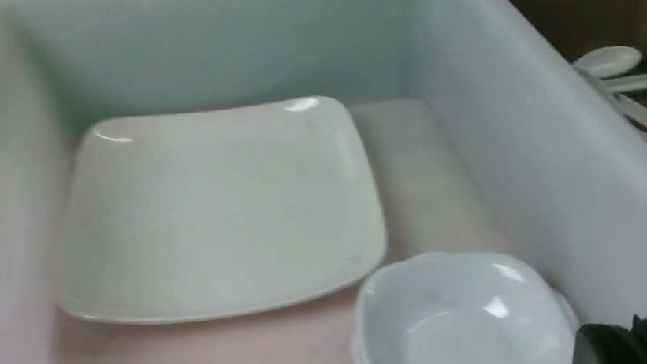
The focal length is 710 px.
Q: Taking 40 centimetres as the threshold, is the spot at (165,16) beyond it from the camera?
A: yes
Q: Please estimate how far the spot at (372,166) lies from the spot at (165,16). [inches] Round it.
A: roughly 8 inches
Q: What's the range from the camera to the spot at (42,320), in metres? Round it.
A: I'd estimate 0.47 metres.
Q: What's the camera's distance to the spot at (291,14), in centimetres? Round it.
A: Around 62 centimetres.
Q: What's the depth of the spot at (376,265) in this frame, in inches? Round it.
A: Roughly 20 inches from the viewpoint.
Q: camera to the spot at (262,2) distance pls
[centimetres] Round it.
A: Close to 61 centimetres.
